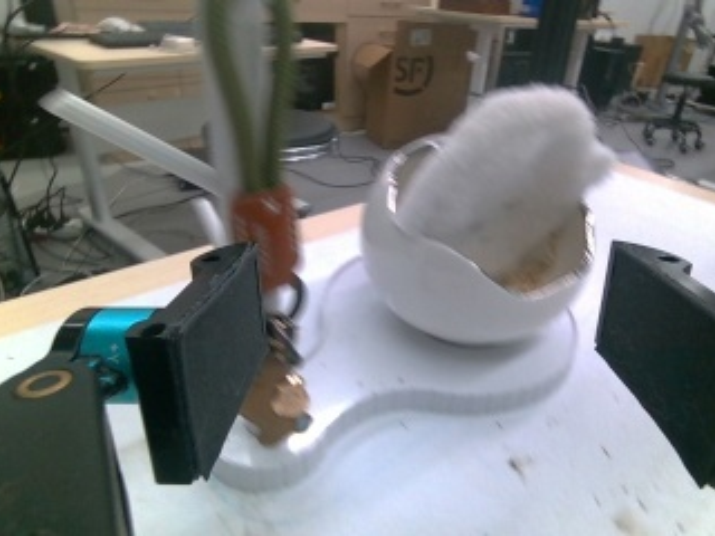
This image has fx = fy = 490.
How far back from the lens is the white broken-egg bowl at (x=474, y=273)? -> roughly 23 centimetres
Which is farther from the spot the photo was taken from, the spot at pixel (x=325, y=190) or the spot at pixel (x=410, y=461)? -> the spot at pixel (x=325, y=190)
Does the spot at pixel (x=704, y=74) fall at a range of less than 460 centimetres from the camera? -> yes
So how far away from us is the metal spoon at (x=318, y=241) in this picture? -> not found
